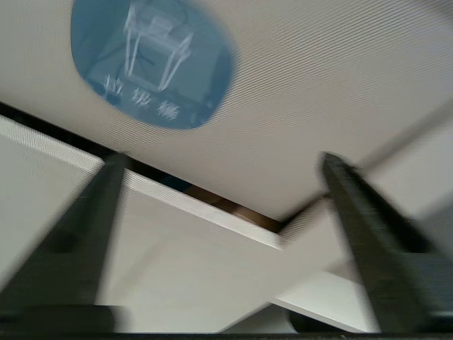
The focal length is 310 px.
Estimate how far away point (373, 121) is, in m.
0.180
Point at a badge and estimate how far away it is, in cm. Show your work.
Pixel: (154, 61)
Edge pixels: (75, 64), (233, 64)
Apparent size = 233 - 75 = 158 px
Actual size ≈ 9.4 cm
Distance from the camera = focal length * actual size / apparent size = 310 * 9.4 / 158 = 18.4 cm
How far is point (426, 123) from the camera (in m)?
0.173
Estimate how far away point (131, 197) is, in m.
0.259
